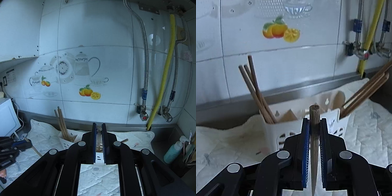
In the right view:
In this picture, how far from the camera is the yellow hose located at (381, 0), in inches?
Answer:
14.6 inches, roughly.
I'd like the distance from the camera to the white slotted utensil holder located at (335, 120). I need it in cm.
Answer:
32.4 centimetres from the camera.
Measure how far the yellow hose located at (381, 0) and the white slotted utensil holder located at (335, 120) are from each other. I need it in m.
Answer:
Just about 0.391 metres.
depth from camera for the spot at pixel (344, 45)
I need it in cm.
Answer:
I'd say 47.9 centimetres.
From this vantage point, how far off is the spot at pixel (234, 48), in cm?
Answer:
Looks like 34.1 centimetres.
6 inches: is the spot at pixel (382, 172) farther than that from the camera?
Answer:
no
